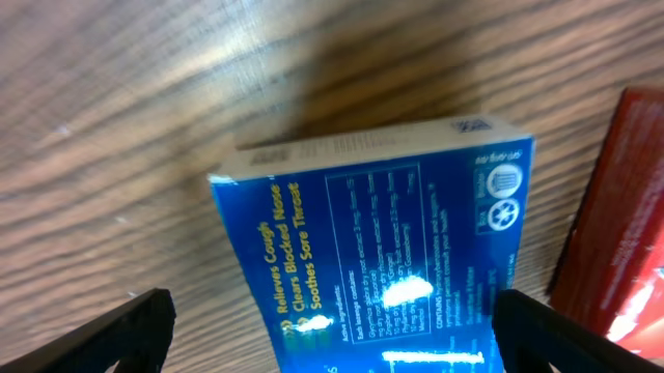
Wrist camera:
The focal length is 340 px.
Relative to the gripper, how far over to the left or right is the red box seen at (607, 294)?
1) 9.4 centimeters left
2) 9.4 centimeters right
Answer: 2)
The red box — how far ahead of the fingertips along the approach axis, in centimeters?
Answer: 1.6 centimeters
